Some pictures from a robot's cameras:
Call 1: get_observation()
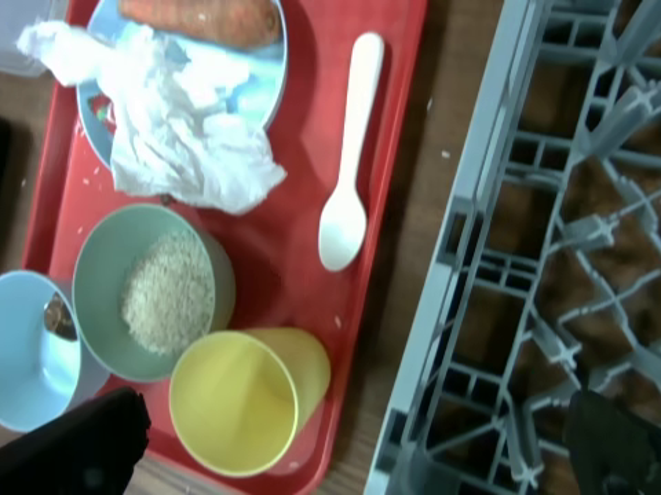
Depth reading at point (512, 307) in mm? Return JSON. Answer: {"estimate_mm": 260}
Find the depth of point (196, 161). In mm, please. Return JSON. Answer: {"estimate_mm": 298}
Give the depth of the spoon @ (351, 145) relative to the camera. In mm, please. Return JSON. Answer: {"estimate_mm": 295}
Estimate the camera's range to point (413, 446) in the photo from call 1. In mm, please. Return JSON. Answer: {"estimate_mm": 233}
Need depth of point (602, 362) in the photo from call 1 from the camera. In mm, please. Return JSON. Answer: {"estimate_mm": 246}
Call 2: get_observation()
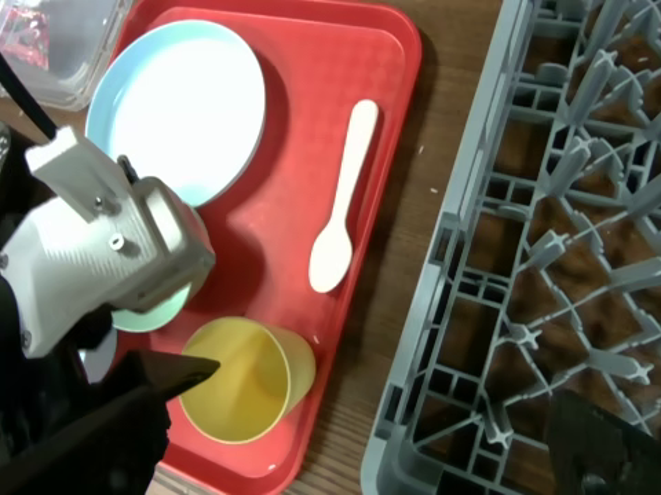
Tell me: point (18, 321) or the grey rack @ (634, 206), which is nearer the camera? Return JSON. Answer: {"estimate": "point (18, 321)"}
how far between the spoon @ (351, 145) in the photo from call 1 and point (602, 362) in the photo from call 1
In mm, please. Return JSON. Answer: {"estimate_mm": 200}
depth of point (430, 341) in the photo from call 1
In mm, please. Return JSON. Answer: {"estimate_mm": 186}
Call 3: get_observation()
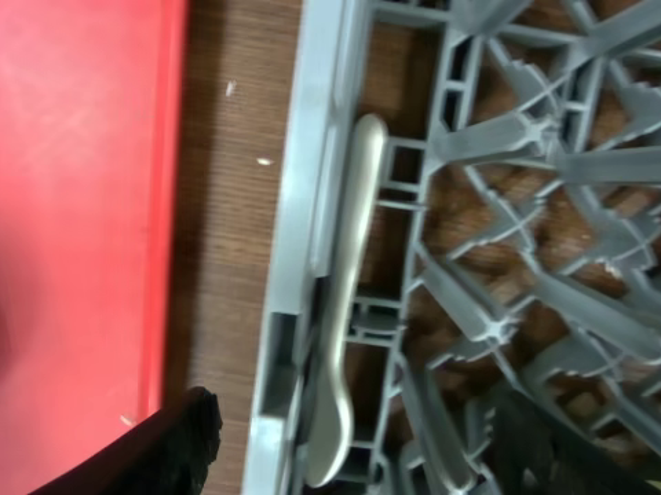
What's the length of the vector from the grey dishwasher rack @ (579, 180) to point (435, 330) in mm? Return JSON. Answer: {"estimate_mm": 92}
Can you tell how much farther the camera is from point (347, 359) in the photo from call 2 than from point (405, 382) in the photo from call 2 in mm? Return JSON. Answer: {"estimate_mm": 106}
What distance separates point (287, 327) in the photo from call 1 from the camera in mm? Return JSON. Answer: {"estimate_mm": 297}
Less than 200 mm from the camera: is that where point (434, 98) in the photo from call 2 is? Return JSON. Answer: {"estimate": false}
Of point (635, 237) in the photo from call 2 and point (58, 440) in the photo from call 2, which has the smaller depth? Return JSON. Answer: {"estimate": "point (58, 440) in the photo from call 2"}
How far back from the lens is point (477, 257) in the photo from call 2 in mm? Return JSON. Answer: {"estimate_mm": 321}
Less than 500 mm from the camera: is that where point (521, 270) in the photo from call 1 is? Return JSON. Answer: {"estimate": true}
